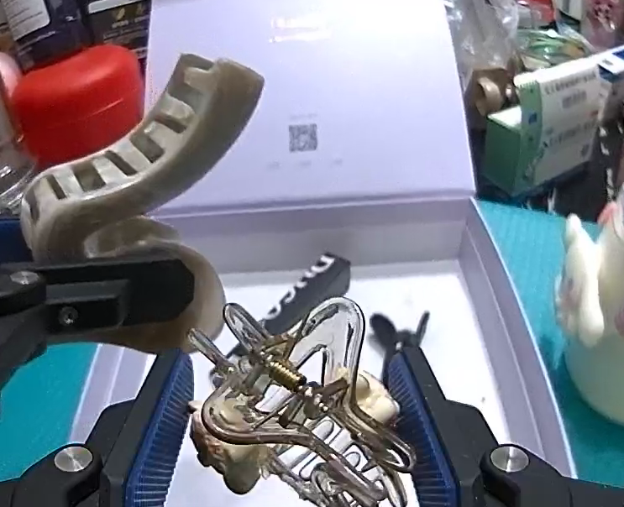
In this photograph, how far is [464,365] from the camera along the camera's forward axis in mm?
293

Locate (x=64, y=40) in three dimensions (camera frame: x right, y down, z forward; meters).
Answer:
(-0.185, -0.157, 0.330)

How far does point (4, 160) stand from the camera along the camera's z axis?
0.285 metres

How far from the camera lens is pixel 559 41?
1.560 feet

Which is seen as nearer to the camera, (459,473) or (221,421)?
(459,473)

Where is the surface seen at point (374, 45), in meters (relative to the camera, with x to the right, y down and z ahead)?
(0.044, -0.144, 0.338)

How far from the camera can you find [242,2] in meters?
0.348

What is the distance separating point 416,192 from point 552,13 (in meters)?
0.511

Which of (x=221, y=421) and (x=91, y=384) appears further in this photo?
(x=91, y=384)

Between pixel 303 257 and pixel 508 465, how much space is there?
284mm

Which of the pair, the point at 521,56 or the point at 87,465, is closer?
the point at 87,465

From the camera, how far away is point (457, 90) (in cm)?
33.3

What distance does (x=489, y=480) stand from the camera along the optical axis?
0.076 metres

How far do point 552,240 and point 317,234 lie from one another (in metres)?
0.179

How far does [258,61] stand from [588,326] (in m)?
0.268

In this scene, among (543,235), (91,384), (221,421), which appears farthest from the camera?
(543,235)

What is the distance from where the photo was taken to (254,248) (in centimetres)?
35.1

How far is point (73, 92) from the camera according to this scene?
0.986ft

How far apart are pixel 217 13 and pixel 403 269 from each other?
0.231 metres

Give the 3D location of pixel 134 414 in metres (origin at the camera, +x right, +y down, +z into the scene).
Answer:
(-0.033, 0.031, 0.090)

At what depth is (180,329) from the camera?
14.3 cm

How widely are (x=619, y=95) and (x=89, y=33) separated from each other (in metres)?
0.554

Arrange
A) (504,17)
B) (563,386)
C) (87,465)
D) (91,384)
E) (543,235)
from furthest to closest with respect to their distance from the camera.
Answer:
(504,17) > (543,235) > (563,386) > (91,384) > (87,465)
